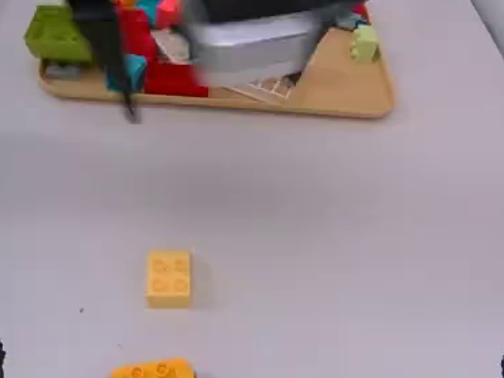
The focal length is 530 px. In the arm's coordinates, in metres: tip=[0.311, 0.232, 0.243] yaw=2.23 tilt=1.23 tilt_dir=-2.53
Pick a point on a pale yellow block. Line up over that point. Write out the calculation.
Pale yellow block: pixel (169, 266)
Where the gripper would land: below the image
Error right in the image: about -0.030 m
Error up in the image: about 0.178 m
Image right, in the arm's axes = (cos(yaw), sin(yaw)) = (cos(2.23), sin(2.23)) = (-0.612, 0.790)
Image up, in the arm's axes = (-sin(yaw), cos(yaw)) = (-0.790, -0.612)
Move = error right * image right + error up * image up = -0.030 * (-0.612, 0.790) + 0.178 * (-0.790, -0.612) = (-0.122, -0.133) m
Target = tip + move = (0.311, 0.232) + (-0.122, -0.133) = (0.189, 0.099) m
Length of the move = sqrt((-0.122)^2 + (-0.133)^2) = 0.180 m
Lined up already (within 0.02 m)? 0.180 >= 0.02, so no
